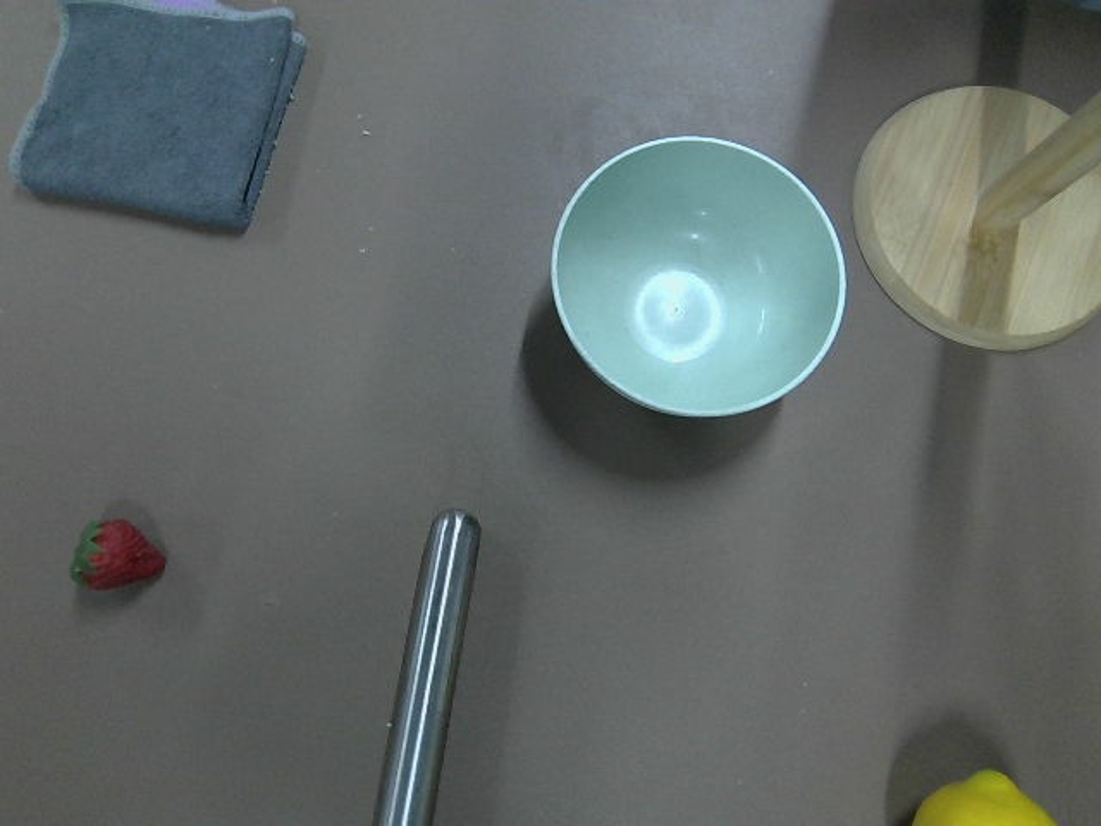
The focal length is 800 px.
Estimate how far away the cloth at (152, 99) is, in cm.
42.2
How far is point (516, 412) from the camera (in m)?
0.40
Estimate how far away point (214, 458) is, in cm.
38.8
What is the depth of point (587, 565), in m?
0.38
